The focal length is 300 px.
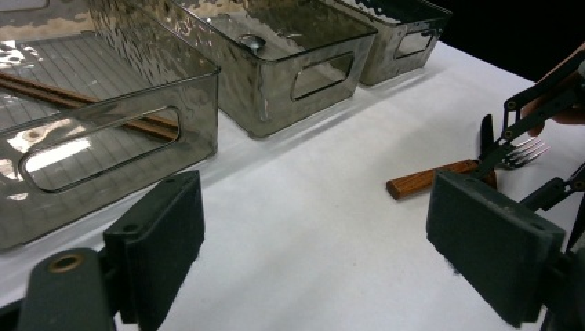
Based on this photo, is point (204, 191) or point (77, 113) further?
point (204, 191)

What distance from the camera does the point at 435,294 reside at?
19.2 centimetres

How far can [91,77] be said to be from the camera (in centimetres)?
29.1

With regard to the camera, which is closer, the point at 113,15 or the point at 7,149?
the point at 7,149

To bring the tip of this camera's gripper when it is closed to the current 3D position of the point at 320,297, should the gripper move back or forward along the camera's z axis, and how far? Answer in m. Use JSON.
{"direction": "forward", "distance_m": 0.066}

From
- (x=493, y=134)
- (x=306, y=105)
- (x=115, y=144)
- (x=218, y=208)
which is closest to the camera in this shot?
(x=218, y=208)

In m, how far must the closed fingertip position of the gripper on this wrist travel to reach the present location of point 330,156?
0.160

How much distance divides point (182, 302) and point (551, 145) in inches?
16.54

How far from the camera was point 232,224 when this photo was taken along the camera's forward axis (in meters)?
0.205

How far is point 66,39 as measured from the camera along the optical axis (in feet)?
1.093

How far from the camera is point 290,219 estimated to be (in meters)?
0.215

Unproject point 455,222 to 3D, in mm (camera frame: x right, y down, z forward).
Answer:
(46, 16, 84)

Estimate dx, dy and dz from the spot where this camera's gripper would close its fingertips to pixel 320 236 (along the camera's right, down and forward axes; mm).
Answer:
(10, 42, 96)

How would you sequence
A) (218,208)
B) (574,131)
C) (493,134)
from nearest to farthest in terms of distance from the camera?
(218,208) → (493,134) → (574,131)

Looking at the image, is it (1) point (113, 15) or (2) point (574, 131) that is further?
(2) point (574, 131)

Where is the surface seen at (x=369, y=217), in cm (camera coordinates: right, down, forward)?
(5.9, 3.9, 22.9)

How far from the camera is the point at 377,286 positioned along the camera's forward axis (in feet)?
0.623

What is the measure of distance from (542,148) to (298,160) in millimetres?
289

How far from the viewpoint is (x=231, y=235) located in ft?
0.652

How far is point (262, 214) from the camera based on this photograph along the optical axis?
21.5 cm

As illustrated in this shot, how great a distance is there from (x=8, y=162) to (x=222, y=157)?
0.132m

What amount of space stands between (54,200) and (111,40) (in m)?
0.233

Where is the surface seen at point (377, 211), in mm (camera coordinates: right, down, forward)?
(66, 36, 234)

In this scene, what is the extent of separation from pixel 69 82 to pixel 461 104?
44.1cm

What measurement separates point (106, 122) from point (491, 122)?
371 millimetres

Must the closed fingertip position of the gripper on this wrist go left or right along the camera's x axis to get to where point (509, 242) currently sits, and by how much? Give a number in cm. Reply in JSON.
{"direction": "right", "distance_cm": 4.0}

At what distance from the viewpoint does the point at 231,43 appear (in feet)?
0.751
